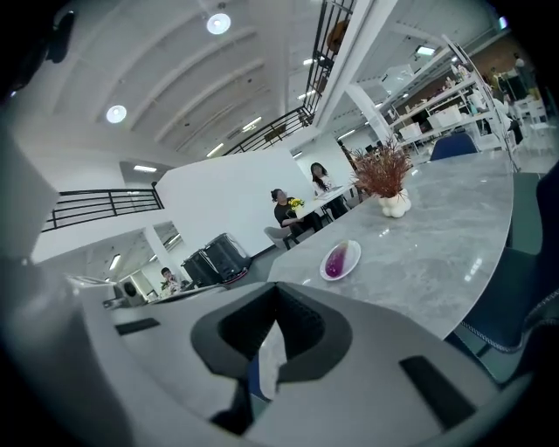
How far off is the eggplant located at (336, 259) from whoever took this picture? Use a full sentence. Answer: By my estimate, the eggplant located at (336, 259) is 0.35 metres from the camera.
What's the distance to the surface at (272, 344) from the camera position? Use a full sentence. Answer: Along the camera's viewing axis, the surface at (272, 344) is 0.24 metres out.
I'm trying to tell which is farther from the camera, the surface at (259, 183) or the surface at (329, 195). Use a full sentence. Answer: Given the surface at (259, 183) and the surface at (329, 195), the farther one from the lens is the surface at (259, 183).
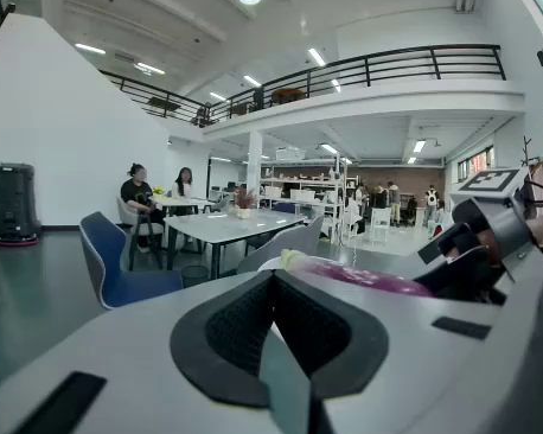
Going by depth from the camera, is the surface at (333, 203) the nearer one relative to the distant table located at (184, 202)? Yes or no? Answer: No.
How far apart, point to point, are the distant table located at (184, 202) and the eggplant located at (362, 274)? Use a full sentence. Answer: distance from the distant table located at (184, 202) to the eggplant located at (362, 274) is roughly 2.31 metres
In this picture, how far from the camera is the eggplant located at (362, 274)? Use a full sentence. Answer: From the viewpoint of this photo, the eggplant located at (362, 274) is 0.14 metres away.
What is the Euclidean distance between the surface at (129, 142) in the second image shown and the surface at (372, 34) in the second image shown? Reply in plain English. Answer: Straight-line distance, the surface at (129, 142) in the second image shown to the surface at (372, 34) in the second image shown: 5.43 metres.
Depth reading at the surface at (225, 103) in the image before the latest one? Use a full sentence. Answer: The surface at (225, 103) in the image before the latest one has a depth from the camera of 4.46 metres.
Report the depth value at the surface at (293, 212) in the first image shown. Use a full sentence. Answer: The z-distance from the camera to the surface at (293, 212) in the first image shown is 2.14 metres.
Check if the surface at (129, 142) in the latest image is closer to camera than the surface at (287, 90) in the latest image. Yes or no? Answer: Yes.
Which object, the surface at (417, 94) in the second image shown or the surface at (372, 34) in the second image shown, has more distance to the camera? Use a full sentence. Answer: Of the surface at (417, 94) in the second image shown and the surface at (372, 34) in the second image shown, the one sitting further away is the surface at (372, 34) in the second image shown.
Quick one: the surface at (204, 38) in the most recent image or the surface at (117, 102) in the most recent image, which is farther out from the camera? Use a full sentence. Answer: Between the surface at (117, 102) in the most recent image and the surface at (204, 38) in the most recent image, the object deeper in the scene is the surface at (204, 38) in the most recent image.
